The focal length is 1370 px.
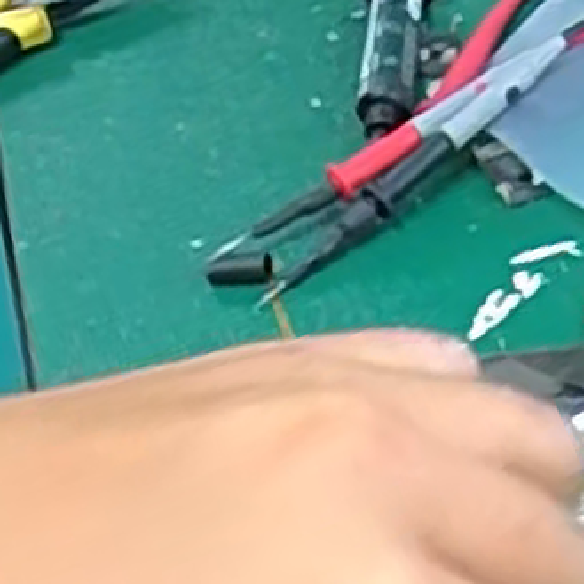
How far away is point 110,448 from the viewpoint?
20.1cm

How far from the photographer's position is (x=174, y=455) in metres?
0.198

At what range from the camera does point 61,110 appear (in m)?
0.506

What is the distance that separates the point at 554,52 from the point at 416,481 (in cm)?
28.7

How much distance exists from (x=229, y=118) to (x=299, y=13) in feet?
0.217

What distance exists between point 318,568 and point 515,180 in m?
0.278

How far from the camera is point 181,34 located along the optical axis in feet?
1.749

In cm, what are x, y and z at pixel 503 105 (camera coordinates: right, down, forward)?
(6.9, -6.1, 44.4)

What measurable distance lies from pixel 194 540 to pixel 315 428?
2.3 centimetres

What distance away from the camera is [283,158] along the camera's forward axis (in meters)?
0.468

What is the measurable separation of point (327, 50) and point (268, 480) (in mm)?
338

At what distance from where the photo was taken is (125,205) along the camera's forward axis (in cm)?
46.4

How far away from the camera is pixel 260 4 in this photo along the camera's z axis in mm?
539

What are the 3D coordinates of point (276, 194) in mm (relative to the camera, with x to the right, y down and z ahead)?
(-5, -32, 455)

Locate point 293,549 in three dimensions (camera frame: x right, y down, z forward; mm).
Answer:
(0, 33, 182)

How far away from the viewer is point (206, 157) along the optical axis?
1.560ft

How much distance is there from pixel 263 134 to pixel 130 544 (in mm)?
306

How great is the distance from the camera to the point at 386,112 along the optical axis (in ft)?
1.505
